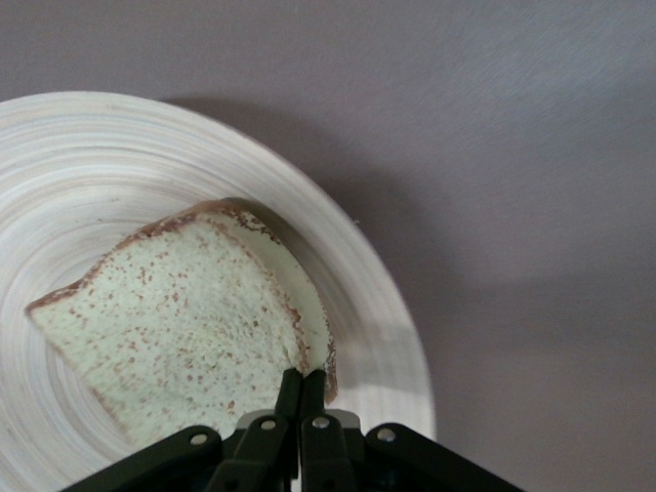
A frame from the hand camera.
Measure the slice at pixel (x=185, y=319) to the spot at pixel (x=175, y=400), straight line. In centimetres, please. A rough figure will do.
4 centimetres

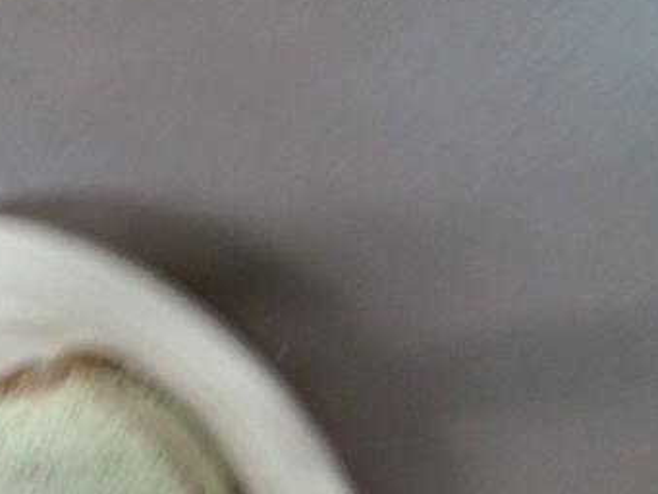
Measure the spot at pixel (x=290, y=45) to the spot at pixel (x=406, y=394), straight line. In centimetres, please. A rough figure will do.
12 centimetres

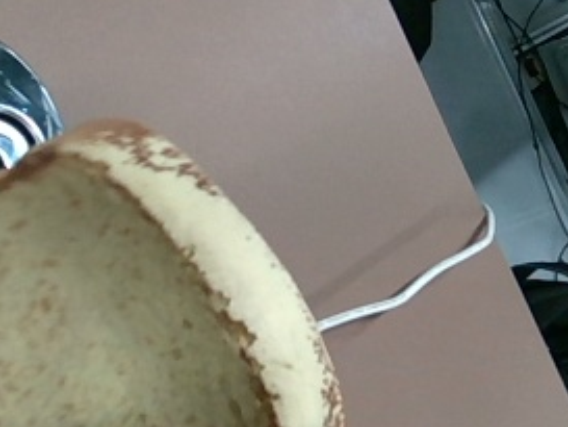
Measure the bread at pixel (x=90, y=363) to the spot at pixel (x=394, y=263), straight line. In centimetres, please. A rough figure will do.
52 centimetres

